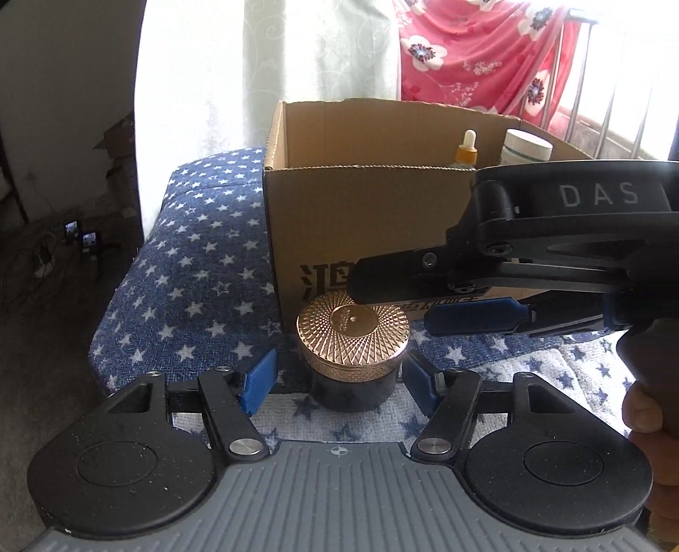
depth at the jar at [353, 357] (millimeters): 128
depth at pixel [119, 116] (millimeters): 1121
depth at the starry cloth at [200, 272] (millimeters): 243
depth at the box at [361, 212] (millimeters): 151
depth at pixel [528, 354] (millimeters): 189
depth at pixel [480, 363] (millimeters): 187
